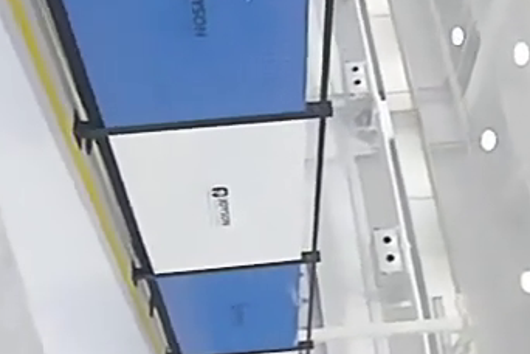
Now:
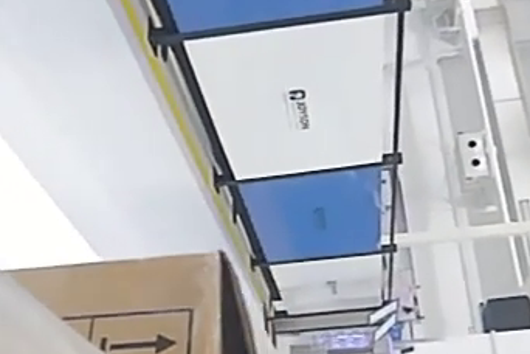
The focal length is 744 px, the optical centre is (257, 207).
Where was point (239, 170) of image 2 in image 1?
[158, 263]
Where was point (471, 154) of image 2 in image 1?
[386, 249]
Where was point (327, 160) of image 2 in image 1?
[247, 256]
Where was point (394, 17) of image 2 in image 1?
[316, 122]
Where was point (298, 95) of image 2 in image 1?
[220, 192]
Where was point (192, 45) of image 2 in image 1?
[117, 140]
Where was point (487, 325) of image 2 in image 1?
out of view
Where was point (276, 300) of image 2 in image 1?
out of view
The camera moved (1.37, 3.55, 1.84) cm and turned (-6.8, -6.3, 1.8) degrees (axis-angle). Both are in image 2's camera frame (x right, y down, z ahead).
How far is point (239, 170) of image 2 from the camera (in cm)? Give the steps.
In image 1: (158, 263)
Lens distortion: small
Corrected for the turn = (158, 263) rotated by (6.8, 6.3, -1.8) degrees = (241, 176)
Shift in y = 176 - 170 = 6 px, too small to triangulate
Estimated depth: about 455.1 cm
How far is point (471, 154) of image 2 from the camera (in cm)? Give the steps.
In image 1: (386, 249)
Lens distortion: small
Corrected for the turn = (386, 249) rotated by (6.8, 6.3, -1.8) degrees = (472, 155)
Shift in x = 472 - 471 = 1 px, too small to triangulate
Estimated depth: about 890.9 cm
